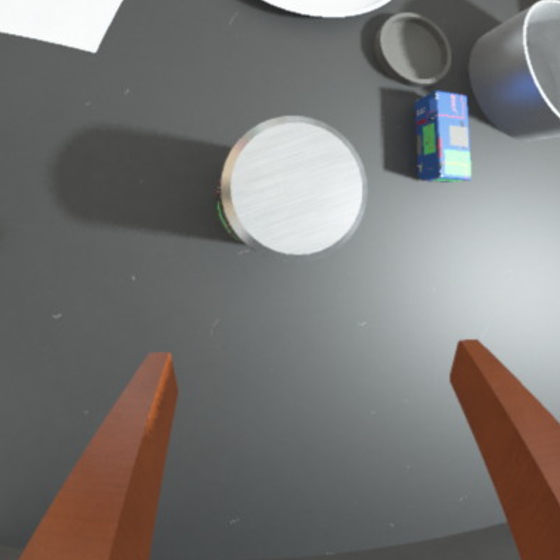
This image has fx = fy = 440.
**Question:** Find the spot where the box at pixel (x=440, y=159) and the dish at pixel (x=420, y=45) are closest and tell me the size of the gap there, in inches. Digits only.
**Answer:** 0.5

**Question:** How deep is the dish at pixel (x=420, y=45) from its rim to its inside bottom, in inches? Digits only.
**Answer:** 0.4

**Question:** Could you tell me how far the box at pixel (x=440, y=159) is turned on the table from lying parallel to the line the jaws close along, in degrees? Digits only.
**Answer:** 90

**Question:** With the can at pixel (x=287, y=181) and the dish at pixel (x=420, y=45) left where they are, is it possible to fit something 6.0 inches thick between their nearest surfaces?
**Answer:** no

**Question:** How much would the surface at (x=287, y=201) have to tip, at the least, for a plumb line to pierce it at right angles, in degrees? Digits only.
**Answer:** 0

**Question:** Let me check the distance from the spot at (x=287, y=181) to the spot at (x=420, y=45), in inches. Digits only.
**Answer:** 8.6

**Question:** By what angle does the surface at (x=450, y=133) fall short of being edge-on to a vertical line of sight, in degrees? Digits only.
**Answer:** 90

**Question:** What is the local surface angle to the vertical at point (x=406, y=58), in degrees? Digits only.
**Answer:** 90

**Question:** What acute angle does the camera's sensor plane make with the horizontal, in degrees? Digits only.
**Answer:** 12

